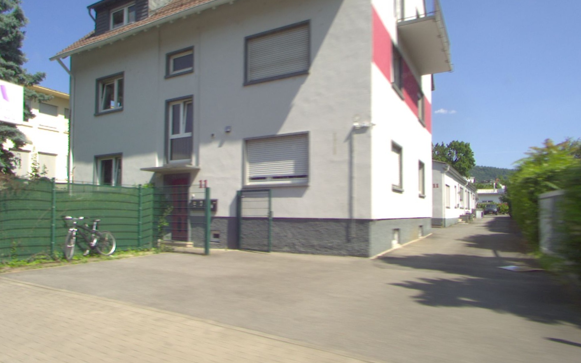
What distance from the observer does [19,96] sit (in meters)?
7.73

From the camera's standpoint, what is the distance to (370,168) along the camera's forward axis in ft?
32.1

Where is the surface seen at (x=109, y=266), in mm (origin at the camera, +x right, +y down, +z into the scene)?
(-3927, 1774, 7986)

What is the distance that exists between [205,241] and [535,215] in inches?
397

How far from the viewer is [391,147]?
1160 centimetres

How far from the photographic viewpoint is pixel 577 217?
5.25 meters

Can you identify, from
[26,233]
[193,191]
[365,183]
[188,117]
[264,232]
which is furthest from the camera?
[188,117]

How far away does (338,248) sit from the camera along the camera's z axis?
10.0 meters

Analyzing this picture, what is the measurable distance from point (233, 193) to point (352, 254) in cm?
407

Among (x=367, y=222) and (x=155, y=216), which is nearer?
(x=367, y=222)

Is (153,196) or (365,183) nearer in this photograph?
(365,183)

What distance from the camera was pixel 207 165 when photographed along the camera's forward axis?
12227 mm

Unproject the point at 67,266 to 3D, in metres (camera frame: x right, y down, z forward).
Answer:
(-4.85, 1.76, 7.91)

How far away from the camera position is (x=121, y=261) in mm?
8761

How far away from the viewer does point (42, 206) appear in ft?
27.4

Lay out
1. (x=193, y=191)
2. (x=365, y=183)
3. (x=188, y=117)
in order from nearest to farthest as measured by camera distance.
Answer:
(x=365, y=183) < (x=193, y=191) < (x=188, y=117)

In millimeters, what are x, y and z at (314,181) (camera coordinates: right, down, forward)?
(627, 6, 10480)

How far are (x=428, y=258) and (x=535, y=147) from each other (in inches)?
297

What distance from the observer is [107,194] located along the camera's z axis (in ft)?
32.3

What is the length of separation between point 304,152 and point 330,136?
903mm

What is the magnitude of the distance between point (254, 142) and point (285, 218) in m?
2.47

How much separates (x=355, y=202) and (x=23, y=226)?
7.76m
